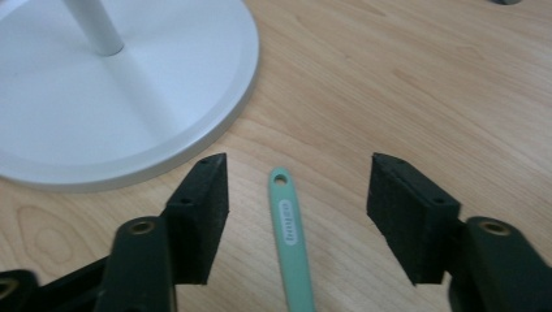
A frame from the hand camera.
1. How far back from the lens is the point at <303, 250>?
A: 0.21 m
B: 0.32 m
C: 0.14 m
C
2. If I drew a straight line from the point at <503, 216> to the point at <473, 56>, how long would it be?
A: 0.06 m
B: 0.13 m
B
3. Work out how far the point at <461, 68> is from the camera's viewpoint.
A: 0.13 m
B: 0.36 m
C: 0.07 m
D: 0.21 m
D
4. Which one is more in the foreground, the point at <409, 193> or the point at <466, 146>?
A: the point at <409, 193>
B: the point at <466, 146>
A
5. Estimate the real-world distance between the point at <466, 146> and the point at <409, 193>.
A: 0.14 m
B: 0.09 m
A
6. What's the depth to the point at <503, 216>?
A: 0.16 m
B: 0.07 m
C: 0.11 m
A
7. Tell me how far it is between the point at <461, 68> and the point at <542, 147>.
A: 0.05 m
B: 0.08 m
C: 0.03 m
B
